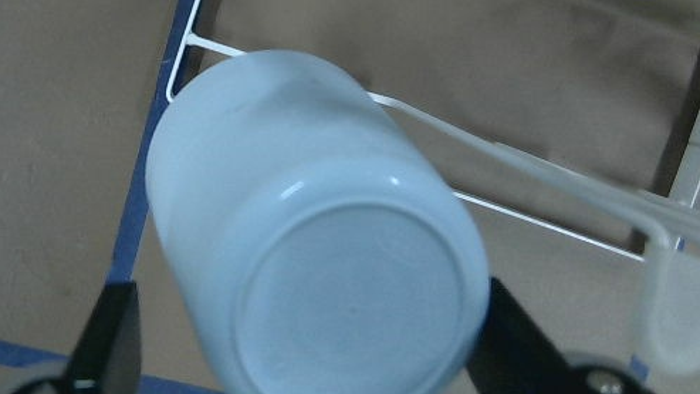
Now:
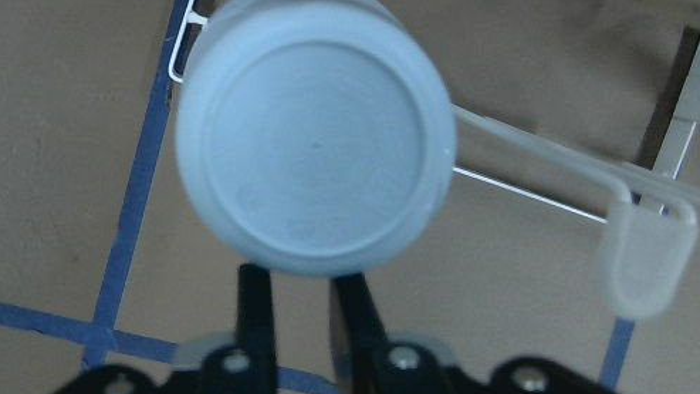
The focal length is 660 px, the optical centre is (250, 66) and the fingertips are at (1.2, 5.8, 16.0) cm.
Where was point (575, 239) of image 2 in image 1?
[590, 270]
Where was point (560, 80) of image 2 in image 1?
[572, 103]
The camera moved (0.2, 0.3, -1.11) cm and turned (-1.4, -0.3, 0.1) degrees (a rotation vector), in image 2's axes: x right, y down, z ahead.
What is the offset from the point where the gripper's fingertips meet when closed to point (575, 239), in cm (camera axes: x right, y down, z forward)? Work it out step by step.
Match in image 1: (590, 270)
Lens distortion: small
With the camera's turn undone = (590, 270) rotated by (1.4, 0.3, -0.1) degrees = (592, 252)
Parallax in x = 592 − 575 = 17 px
Pixels from centre = 592 − 250 = 342 px
Depth = (focal length × move right − pixels from centre × move ahead) ÷ parallax = (660 × 0.2 − 342 × (-1.11)) ÷ 17 = (132 − (-379.62)) ÷ 17 = 511.62 ÷ 17 = 30.1 cm
Right of the camera = (x − centre x) × depth ÷ focal length = (575 − 250) × 30.1 ÷ 660 = 14.8 cm
Down from the camera = (y − centre y) × depth ÷ focal length = (239 − 66) × 30.1 ÷ 660 = 7.9 cm
Offset = (right, down, depth) − fingertips = (14.8, 7.9, 30.1) − (1.2, 5.8, 16.0) = (13.6, 2.1, 14.1) cm
Is that point where the fingertips would close? no
